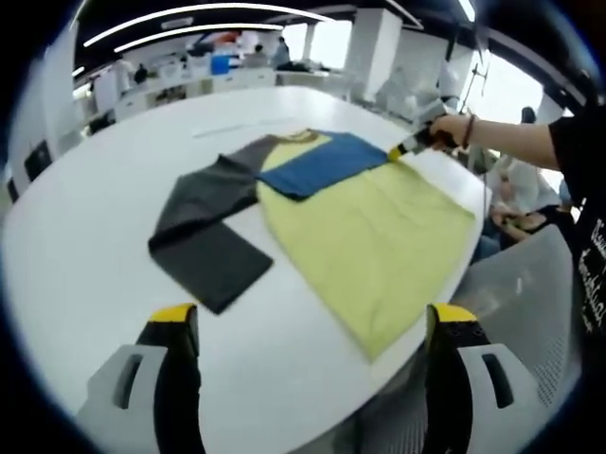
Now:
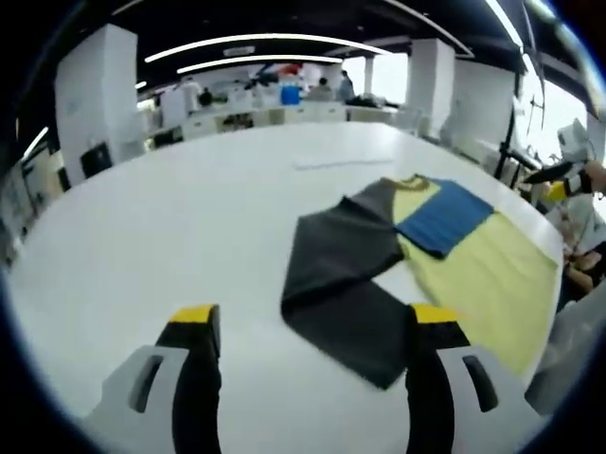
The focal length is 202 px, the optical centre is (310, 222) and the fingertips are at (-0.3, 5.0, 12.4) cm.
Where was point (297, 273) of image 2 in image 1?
[164, 219]
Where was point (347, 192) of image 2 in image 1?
[226, 150]
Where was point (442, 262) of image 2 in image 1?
[300, 204]
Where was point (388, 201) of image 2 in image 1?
[264, 155]
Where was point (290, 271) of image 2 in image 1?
[160, 218]
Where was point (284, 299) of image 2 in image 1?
[150, 239]
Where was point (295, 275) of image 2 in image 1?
[163, 220]
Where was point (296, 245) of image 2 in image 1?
[171, 197]
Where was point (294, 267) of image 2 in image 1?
[165, 214]
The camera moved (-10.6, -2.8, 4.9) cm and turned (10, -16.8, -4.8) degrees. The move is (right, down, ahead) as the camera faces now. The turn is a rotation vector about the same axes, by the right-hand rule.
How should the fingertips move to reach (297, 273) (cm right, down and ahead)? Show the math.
Same point in image 1: (164, 219)
Lens distortion: too large to triangulate
Estimated depth ≈ 20.2 cm
Right of the camera ≈ -1.3 cm
Down from the camera ≈ 5.3 cm
From the fingertips = (right, down, depth) − fingertips = (-1.3, 5.3, 20.2) − (-0.3, 5.0, 12.4) = (-1.0, 0.3, 7.8) cm
If I closed now, would that point be between the fingertips? no
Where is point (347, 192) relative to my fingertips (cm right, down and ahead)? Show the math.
Same point in image 1: (226, 150)
Lens distortion: too large to triangulate
Estimated depth ≈ 36.0 cm
Right of the camera ≈ 6.8 cm
Down from the camera ≈ -5.5 cm
From the fingertips = (right, down, depth) − fingertips = (6.8, -5.5, 36.0) − (-0.3, 5.0, 12.4) = (7.1, -10.5, 23.6) cm
If I closed now, would that point be between the fingertips? no
